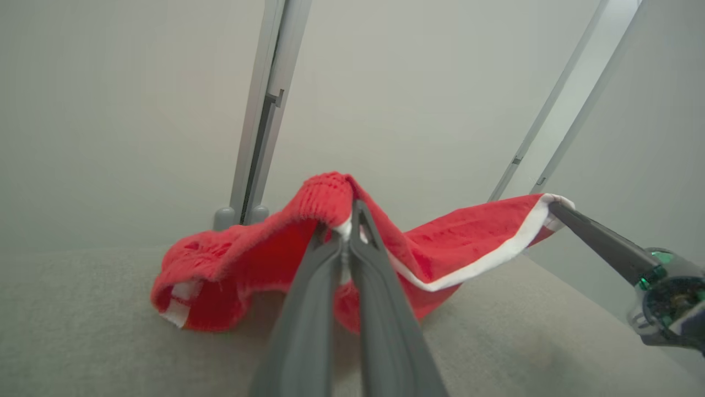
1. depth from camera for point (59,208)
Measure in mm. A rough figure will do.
398 mm
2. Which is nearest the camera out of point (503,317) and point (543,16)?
Point (503,317)
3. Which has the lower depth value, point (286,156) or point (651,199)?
Point (286,156)
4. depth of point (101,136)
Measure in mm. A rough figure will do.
389 mm
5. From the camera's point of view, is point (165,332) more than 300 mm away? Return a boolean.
False
